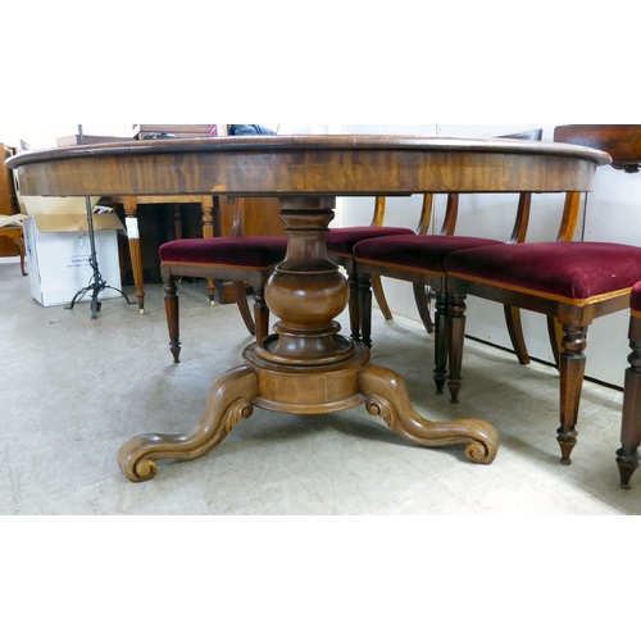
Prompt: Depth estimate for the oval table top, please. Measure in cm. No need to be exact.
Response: Approximately 165 cm

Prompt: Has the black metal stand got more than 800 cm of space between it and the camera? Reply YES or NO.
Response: NO

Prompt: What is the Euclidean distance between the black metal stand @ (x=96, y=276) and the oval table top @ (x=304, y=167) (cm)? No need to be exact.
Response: Approximately 257 cm

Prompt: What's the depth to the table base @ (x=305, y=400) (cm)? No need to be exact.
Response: Approximately 216 cm

